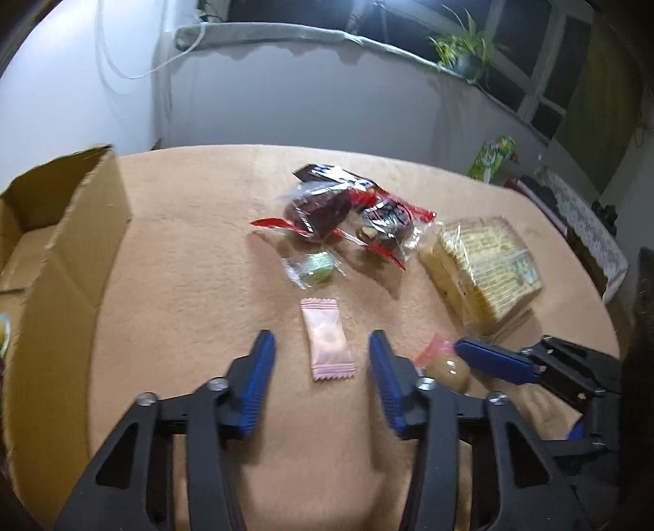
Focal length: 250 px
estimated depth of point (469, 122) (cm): 67.4
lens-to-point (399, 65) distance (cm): 50.7
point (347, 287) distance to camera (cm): 16.0
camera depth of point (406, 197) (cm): 25.4
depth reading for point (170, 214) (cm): 17.1
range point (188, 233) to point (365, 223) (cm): 12.6
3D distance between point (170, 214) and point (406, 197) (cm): 23.1
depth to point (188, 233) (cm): 16.2
